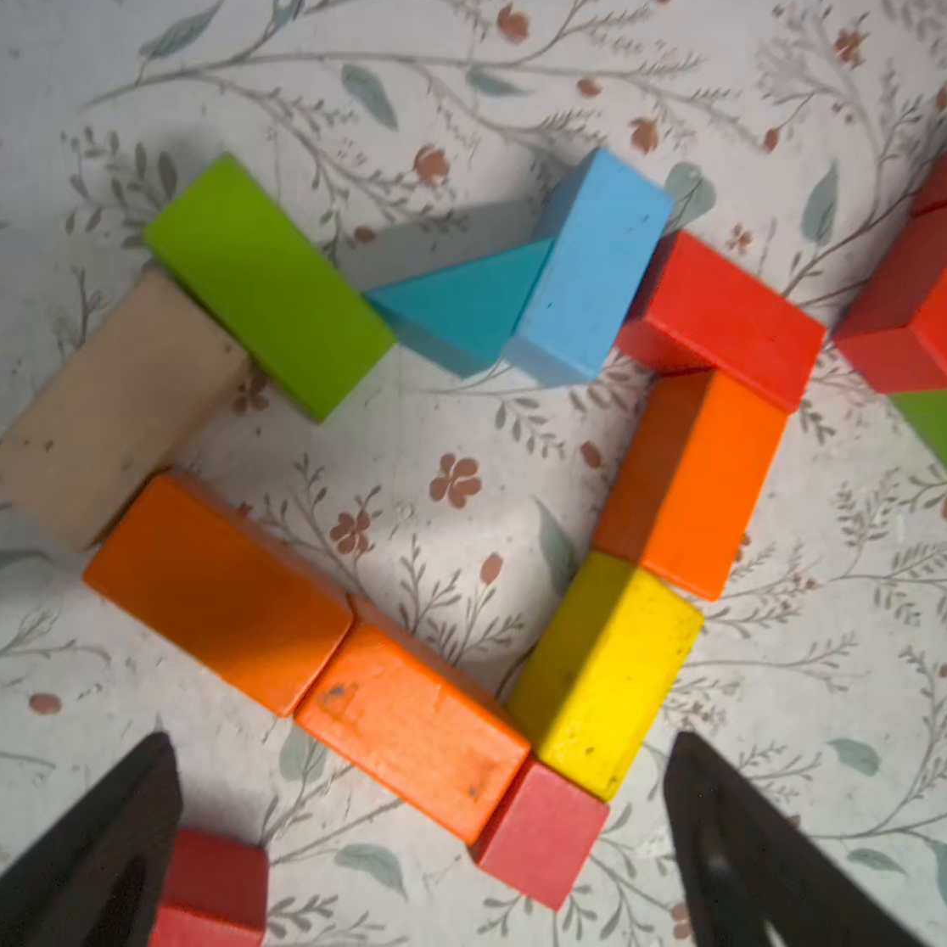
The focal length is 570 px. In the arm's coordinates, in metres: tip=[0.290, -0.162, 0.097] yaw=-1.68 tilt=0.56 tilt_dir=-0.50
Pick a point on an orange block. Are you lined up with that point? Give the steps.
Orange block: pixel (693, 471)
Where the gripper would land: (372, 657)
Offset right in the picture ≈ 0.094 m
Offset up in the picture ≈ 0.043 m
Picture right, in the arm's axes = (cos(yaw), sin(yaw)) = (cos(-1.68), sin(-1.68)) = (-0.109, -0.994)
Picture up, in the arm's axes = (-sin(yaw), cos(yaw)) = (0.994, -0.109)
Move = offset right · picture right + offset up · picture up = 0.094 · (-0.109, -0.994) + 0.043 · (0.994, -0.109) = (0.032, -0.098) m
Target = tip + move = (0.290, -0.162) + (0.032, -0.098) = (0.322, -0.260) m
Distance to move = √(0.032² + (-0.098)²) = 0.103 m
Lined up (within 0.02 m)? 0.103 ≥ 0.02, so no
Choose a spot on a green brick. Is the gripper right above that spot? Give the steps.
Green brick: pixel (224, 238)
Where the gripper would land: (372, 657)
Offset right in the picture ≈ -0.036 m
Offset up in the picture ≈ 0.098 m
Picture right, in the arm's axes = (cos(yaw), sin(yaw)) = (cos(-1.68), sin(-1.68)) = (-0.109, -0.994)
Picture up, in the arm's axes = (-sin(yaw), cos(yaw)) = (0.994, -0.109)
Move = offset right · picture right + offset up · picture up = -0.036 · (-0.109, -0.994) + 0.098 · (0.994, -0.109) = (0.101, 0.025) m
Target = tip + move = (0.290, -0.162) + (0.101, 0.025) = (0.391, -0.137) m
Distance to move = √(0.101² + 0.025²) = 0.104 m
Lined up (within 0.02 m)? 0.104 ≥ 0.02, so no
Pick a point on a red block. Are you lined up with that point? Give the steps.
Red block: pixel (704, 319)
Where the gripper would land: (372, 657)
Offset right in the picture ≈ 0.098 m
Offset up in the picture ≈ 0.085 m
Picture right, in the arm's axes = (cos(yaw), sin(yaw)) = (cos(-1.68), sin(-1.68)) = (-0.109, -0.994)
Picture up, in the arm's axes = (-sin(yaw), cos(yaw)) = (0.994, -0.109)
Move = offset right · picture right + offset up · picture up = 0.098 · (-0.109, -0.994) + 0.085 · (0.994, -0.109) = (0.074, -0.107) m
Target = tip + move = (0.290, -0.162) + (0.074, -0.107) = (0.364, -0.269) m
Distance to move = √(0.074² + (-0.107)²) = 0.130 m
Lined up (within 0.02 m)? 0.130 ≥ 0.02, so no
